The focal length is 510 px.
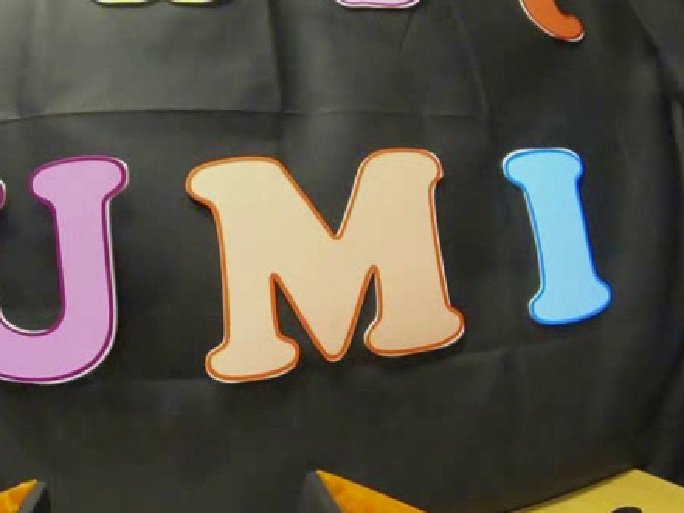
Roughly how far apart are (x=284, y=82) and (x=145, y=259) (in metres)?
0.318

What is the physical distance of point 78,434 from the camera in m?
0.498

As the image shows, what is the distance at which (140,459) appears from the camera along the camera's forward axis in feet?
1.691

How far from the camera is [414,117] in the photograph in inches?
25.91

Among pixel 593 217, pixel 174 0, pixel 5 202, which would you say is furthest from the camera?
pixel 593 217

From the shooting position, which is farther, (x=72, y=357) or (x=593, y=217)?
(x=593, y=217)

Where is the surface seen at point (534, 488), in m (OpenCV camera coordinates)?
(0.319, 0.376, 0.635)

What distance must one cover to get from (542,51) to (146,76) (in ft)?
2.151

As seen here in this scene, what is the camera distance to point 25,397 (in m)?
0.481

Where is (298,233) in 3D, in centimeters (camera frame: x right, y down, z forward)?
(-5.0, -3.1, 57.8)

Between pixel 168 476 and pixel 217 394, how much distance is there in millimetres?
139

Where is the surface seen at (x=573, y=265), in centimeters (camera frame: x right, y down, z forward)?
(35.2, 1.4, 68.8)

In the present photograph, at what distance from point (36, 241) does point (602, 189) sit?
83.1 cm

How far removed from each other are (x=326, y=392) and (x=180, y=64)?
1.644 feet

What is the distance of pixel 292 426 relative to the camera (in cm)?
55.9

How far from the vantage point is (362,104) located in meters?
0.639

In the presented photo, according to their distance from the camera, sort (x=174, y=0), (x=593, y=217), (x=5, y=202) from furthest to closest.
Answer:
(x=593, y=217) > (x=174, y=0) > (x=5, y=202)

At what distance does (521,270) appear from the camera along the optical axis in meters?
0.662

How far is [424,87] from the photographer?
67.2cm

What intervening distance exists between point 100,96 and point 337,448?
0.579 metres

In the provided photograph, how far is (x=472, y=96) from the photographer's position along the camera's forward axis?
2.270 feet

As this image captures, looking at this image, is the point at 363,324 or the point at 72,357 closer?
the point at 72,357

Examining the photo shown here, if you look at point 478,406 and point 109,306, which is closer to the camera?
point 109,306
